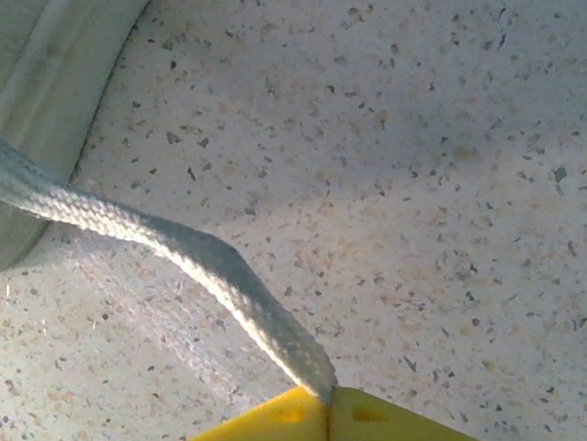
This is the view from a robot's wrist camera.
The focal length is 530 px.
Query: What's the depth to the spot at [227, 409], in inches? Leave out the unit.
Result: 6.6
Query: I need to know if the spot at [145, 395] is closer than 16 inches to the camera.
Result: yep
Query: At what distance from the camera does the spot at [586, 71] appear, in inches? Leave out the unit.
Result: 5.4
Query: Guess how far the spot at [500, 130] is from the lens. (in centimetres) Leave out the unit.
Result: 14.2
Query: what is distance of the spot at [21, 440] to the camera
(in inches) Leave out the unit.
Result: 7.2
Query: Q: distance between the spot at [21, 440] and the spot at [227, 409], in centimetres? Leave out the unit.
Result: 7.5
